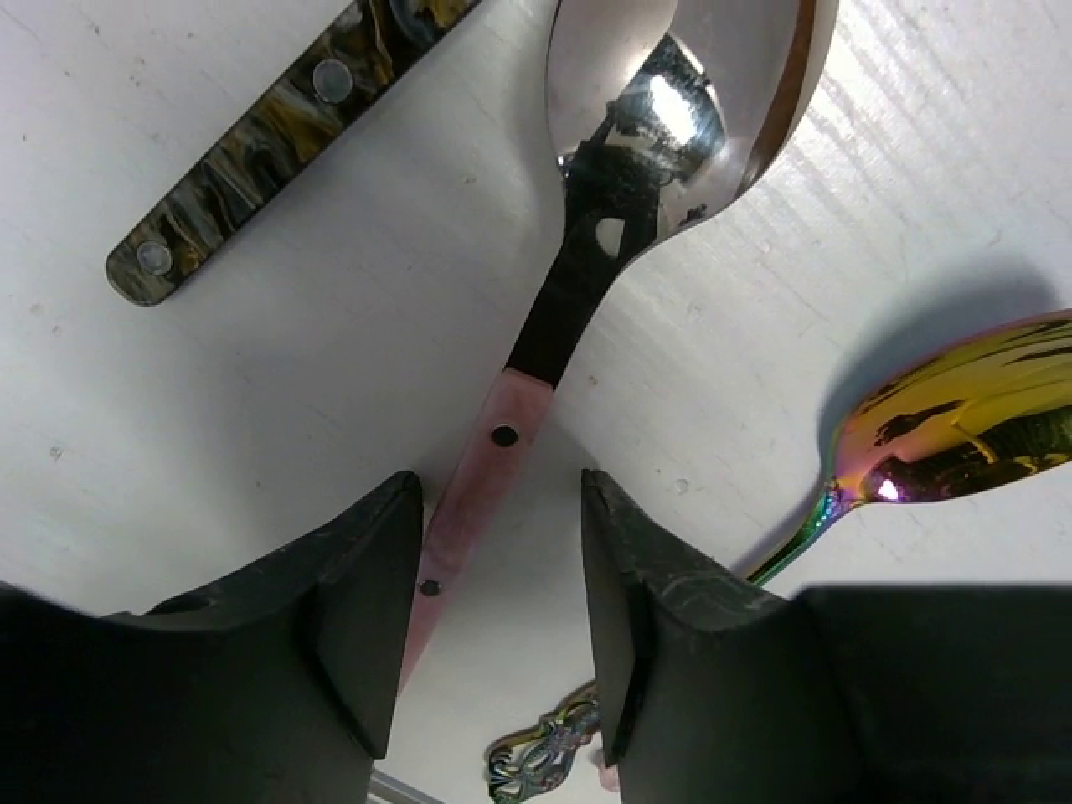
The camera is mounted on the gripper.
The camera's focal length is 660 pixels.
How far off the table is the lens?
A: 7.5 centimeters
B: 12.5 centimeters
B
